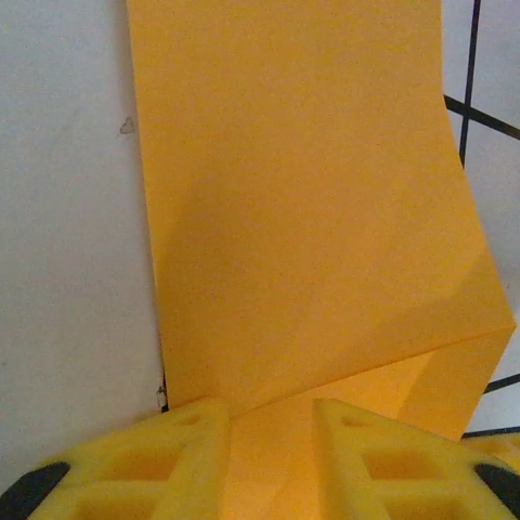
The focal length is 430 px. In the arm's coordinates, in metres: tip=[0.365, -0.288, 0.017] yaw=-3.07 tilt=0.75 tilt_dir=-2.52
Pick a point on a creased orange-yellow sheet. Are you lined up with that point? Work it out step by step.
Creased orange-yellow sheet: pixel (322, 259)
Where the gripper would land if lowered vertically: (253, 409)
Offset right in the image: about 0.020 m
Offset up in the image: about 0.034 m
Image right, in the arm's axes = (cos(yaw), sin(yaw)) = (cos(-3.07), sin(-3.07)) = (-0.997, -0.072)
Image up, in the arm's axes = (-sin(yaw), cos(yaw)) = (0.072, -0.997)
Move = offset right * image right + offset up * image up = 0.020 * (-0.997, -0.072) + 0.034 * (0.072, -0.997) = (-0.017, -0.035) m
New position = tip + move = (0.365, -0.288) + (-0.017, -0.035) = (0.348, -0.323) m
Length of the move = sqrt((-0.017)^2 + (-0.035)^2) = 0.039 m
Lined up (within 0.02 m)? 0.039 >= 0.02, so no
